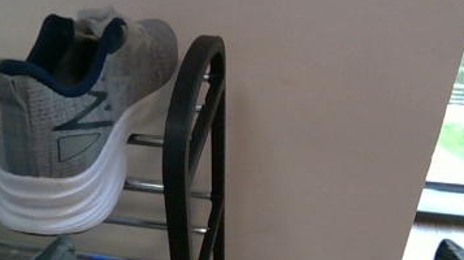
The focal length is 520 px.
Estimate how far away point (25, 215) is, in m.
0.333
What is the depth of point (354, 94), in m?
0.546
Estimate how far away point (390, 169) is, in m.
0.597
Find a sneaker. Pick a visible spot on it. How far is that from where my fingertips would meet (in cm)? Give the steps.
Where the fingertips would meet: at (252, 253), depth ≈ 10.0 cm
Sneaker: at (95, 73), depth ≈ 33.9 cm
Ahead = object depth − fingertip depth = 33.9 − 10.0 = 23.9 cm
Right of the fingertips ≈ -8.4 cm
Down from the fingertips ≈ -6.4 cm
Total distance = √(ahead² + right² + down²) = √(23.9² + (-8.4)² + (-6.4)²) = 26.1 cm
